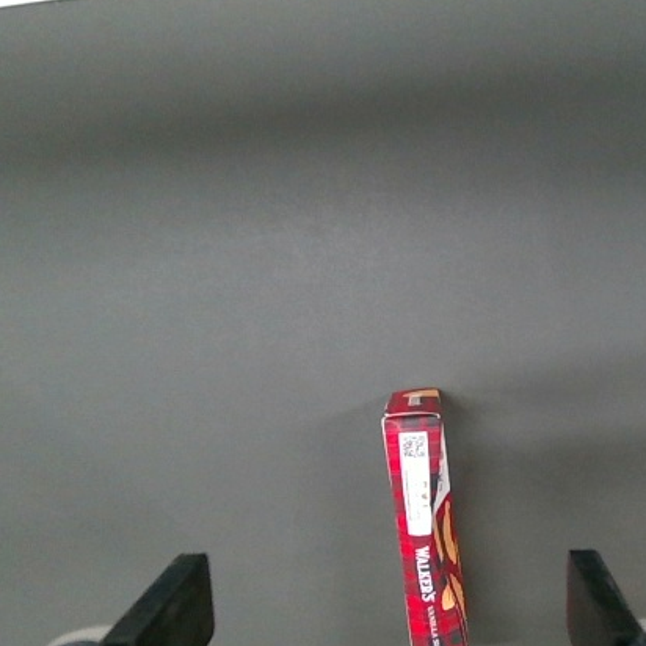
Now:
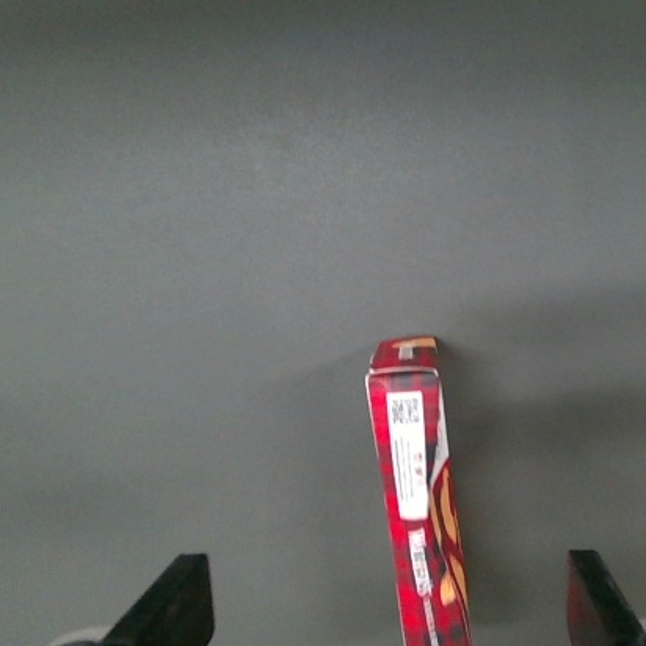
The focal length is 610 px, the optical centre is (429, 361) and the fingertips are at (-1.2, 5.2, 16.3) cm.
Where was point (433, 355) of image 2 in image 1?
[437, 403]
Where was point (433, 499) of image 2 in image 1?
[436, 523]
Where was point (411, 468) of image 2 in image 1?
[418, 493]
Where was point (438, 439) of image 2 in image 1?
[440, 473]
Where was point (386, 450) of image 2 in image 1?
[398, 479]
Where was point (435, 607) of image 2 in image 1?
[437, 612]
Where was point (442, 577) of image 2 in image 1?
[444, 588]
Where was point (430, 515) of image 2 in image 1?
[433, 535]
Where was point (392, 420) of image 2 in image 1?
[403, 454]
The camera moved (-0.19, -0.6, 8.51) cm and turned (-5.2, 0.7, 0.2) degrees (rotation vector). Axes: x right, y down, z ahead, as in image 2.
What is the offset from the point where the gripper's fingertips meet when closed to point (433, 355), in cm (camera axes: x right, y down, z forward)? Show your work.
Match in image 1: (437, 403)
Lens distortion: small
Corrected for the turn = (437, 403) rotated by (5.2, -0.7, -0.2) degrees = (430, 348)
Disparity in y = 348 - 355 = -7 px, too small to triangulate
Depth by eye ≈ 37.0 cm
Right of the camera = (x - centre x) × depth / focal length = (433 - 429) × 37.0 / 610 = 0.2 cm
Down from the camera = (y - centre y) × depth / focal length = (355 - 361) × 37.0 / 610 = -0.4 cm
From the fingertips = (right, down, depth) - fingertips = (0.2, -0.4, 37.0) - (-1.2, 5.2, 16.3) = (1.4, -5.6, 20.7) cm
Between the fingers? no
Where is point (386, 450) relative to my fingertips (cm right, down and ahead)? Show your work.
Match in image 1: (398, 479)
Lens distortion: small
Corrected for the turn = (398, 479) rotated by (5.2, -0.7, -0.2) degrees = (391, 423)
Disparity in y = 423 - 450 = -27 px
Pixels from centre = 423 - 361 = 62 px
Depth = (focal length × move down - pixels from centre × move ahead) / disparity = (610 × (-0.6) - 62 × 8.51) / (-27) = (-366 - 527.62) / (-27) = -893.62 / (-27) = 33.1 cm
Right of the camera = (x - centre x) × depth / focal length = (386 - 429) × 33.1 / 610 = -2.3 cm
Down from the camera = (y - centre y) × depth / focal length = (450 - 361) × 33.1 / 610 = 4.8 cm
From the fingertips = (right, down, depth) - fingertips = (-2.3, 4.8, 33.1) - (-1.2, 5.2, 16.3) = (-1.1, -0.4, 16.8) cm
Between the fingers? no
